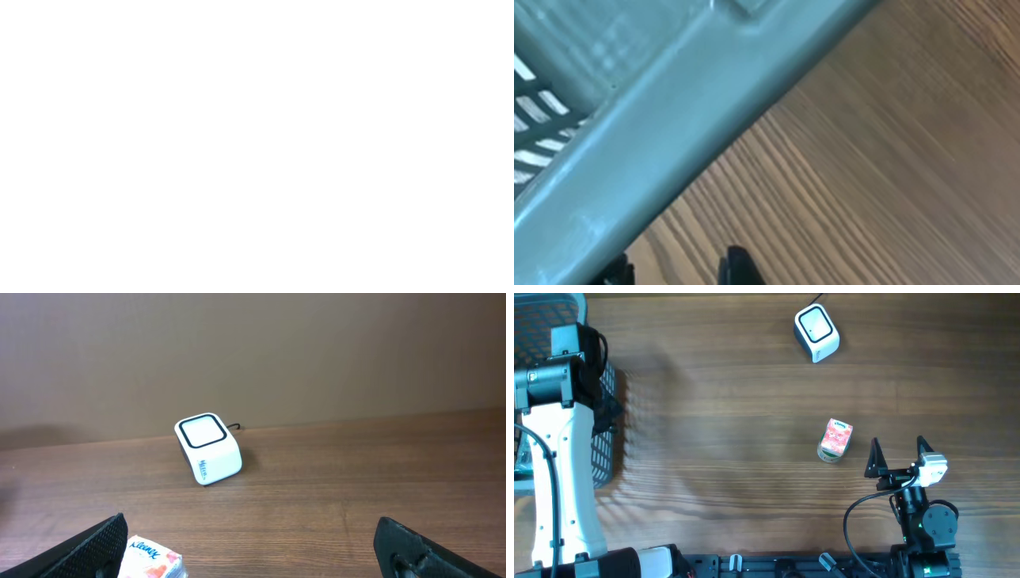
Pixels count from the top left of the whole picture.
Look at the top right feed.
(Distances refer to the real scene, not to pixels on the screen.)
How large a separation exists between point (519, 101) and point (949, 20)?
0.817 ft

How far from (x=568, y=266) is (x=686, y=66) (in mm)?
30

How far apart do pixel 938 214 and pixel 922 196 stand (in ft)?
0.046

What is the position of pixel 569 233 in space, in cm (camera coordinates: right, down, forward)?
(-2.5, 1.2, 7.1)

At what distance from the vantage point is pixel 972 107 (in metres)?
0.344

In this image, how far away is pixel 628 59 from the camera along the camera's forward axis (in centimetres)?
31.9

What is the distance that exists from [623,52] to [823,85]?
123mm

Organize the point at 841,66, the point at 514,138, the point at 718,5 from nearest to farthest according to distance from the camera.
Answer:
the point at 718,5 < the point at 514,138 < the point at 841,66

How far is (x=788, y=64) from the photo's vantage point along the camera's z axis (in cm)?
6.7

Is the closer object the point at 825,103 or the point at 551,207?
the point at 551,207

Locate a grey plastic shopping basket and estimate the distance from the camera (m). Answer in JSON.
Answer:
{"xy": [694, 101], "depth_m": 0.067}

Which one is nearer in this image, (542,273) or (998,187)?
(542,273)

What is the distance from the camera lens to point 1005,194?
350mm

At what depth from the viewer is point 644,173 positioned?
6.9cm

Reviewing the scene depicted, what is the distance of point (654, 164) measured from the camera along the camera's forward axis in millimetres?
69

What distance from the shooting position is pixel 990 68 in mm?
341

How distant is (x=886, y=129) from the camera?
350 mm

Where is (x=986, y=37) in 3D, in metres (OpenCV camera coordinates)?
(0.124, -0.061, 0.339)
